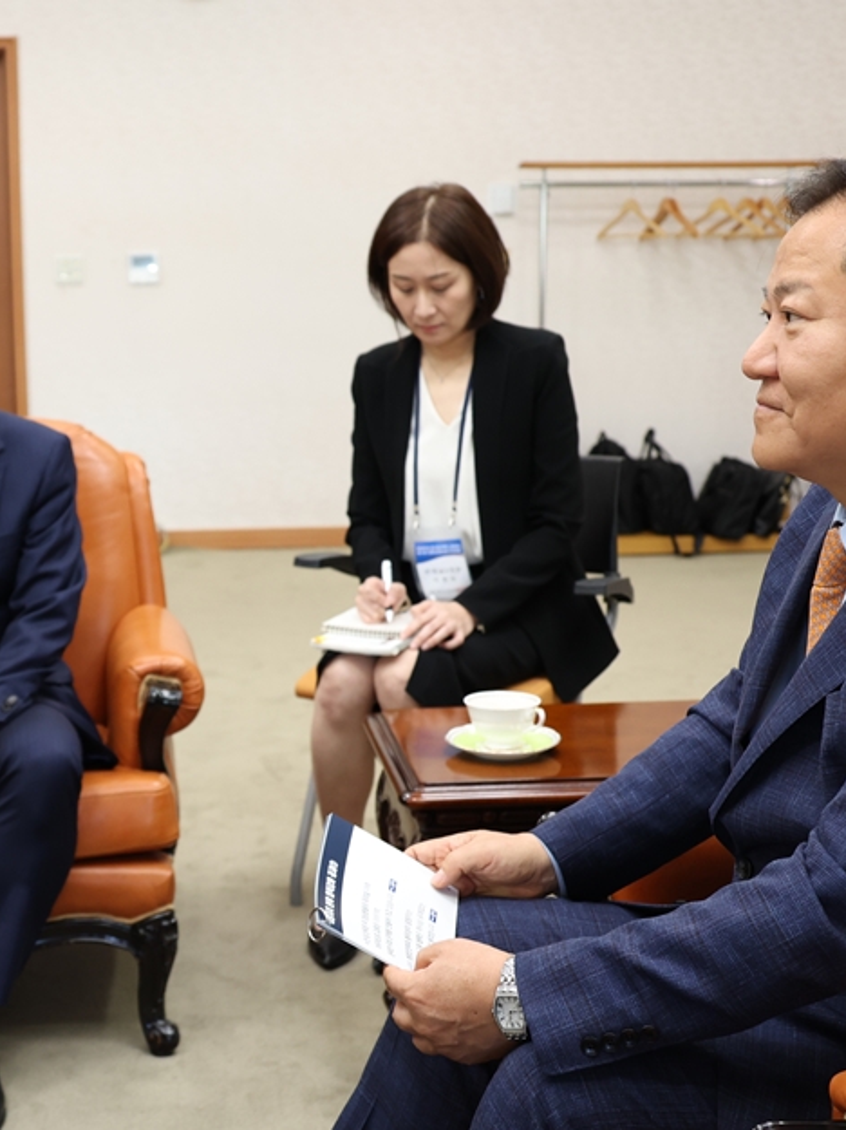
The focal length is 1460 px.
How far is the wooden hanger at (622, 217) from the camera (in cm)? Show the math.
Edges: (598, 232), (652, 231)
Real span ~ 25.0 cm
Span in the image = sqrt((652 - 598)**2 + (232 - 231)**2) = 54 px
Depth = focal length * real span / span in the image = 1460 * 25.0 / 54 = 675.9 cm
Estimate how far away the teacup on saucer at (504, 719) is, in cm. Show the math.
Edges: (470, 719), (543, 719)
Real span ~ 11.1 cm
Span in the image = 543 - 470 = 73 px
Depth = focal length * real span / span in the image = 1460 * 11.1 / 73 = 222.0 cm
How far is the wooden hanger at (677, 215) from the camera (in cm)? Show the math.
Edges: (643, 235), (699, 235)
Real span ~ 25.7 cm
Span in the image = 699 - 643 = 56 px
Depth = focal length * real span / span in the image = 1460 * 25.7 / 56 = 670.0 cm
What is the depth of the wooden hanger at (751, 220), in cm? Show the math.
Edges: (731, 217), (786, 217)
Real span ~ 25.1 cm
Span in the image = 786 - 731 = 55 px
Depth = focal length * real span / span in the image = 1460 * 25.1 / 55 = 666.3 cm
